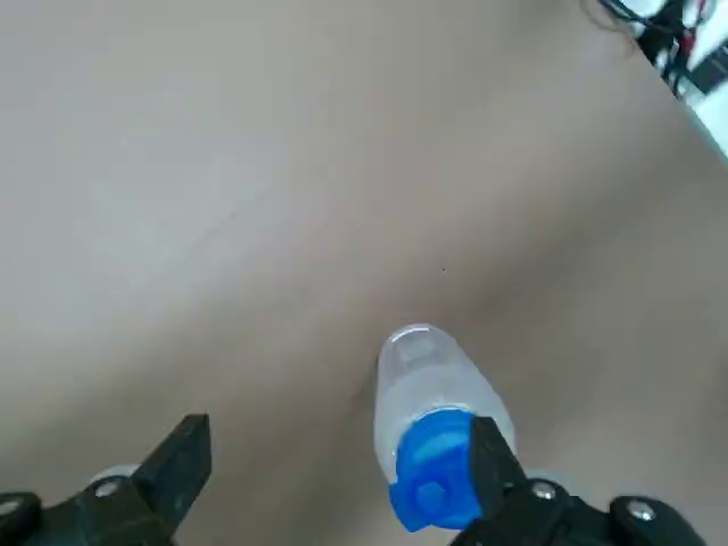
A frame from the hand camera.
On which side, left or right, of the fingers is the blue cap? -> Right, as far as I can tell.
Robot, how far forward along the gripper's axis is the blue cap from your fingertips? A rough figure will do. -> 65 millimetres more.
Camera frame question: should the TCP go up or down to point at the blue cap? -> Move down in the image.
